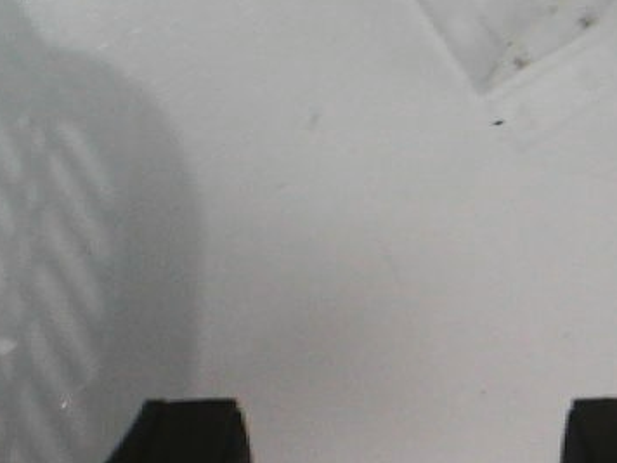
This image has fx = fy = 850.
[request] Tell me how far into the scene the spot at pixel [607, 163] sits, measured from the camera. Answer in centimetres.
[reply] 32 cm
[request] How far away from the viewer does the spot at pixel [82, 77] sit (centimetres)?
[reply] 33 cm
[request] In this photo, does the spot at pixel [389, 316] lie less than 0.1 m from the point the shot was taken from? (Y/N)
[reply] N
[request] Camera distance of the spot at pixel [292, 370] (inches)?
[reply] 12 in
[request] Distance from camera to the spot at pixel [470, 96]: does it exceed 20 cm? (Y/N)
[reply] Y
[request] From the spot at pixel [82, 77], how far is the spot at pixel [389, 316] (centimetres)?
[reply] 14 cm
